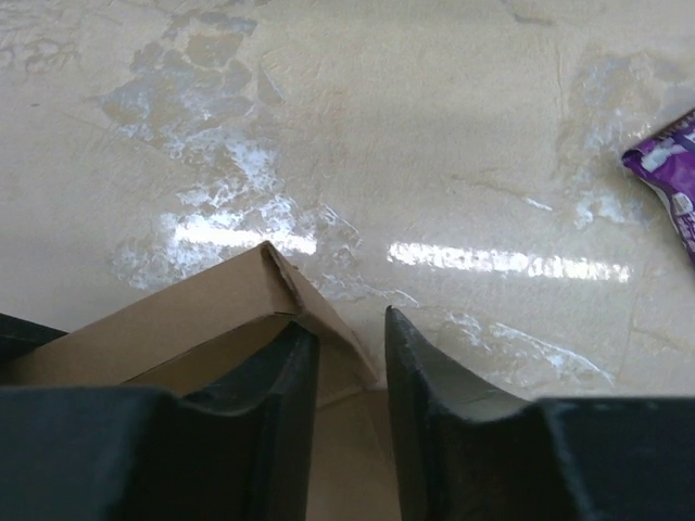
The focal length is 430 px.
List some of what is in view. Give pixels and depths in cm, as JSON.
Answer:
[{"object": "box", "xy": [218, 305], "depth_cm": 11.0}]

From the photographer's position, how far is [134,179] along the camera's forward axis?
21.2 centimetres

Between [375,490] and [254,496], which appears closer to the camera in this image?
[254,496]

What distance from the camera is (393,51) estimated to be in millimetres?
199

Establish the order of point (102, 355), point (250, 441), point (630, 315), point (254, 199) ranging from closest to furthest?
point (250, 441), point (102, 355), point (630, 315), point (254, 199)

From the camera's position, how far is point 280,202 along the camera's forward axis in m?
0.199

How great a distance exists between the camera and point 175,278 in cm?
20.3

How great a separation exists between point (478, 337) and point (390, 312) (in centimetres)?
5.5

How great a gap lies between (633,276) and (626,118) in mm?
67

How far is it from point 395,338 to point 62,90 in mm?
231

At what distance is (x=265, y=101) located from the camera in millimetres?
206

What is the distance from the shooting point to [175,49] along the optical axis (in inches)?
8.57

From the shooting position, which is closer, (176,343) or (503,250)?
(176,343)

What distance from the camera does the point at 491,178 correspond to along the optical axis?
0.608 feet

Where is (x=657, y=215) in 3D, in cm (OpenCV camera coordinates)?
(12.4, -2.1, 17.3)

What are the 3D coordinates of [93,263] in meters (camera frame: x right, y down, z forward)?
(-0.131, -0.002, 0.211)

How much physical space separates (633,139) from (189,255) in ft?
0.669

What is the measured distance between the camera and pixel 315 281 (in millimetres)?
192
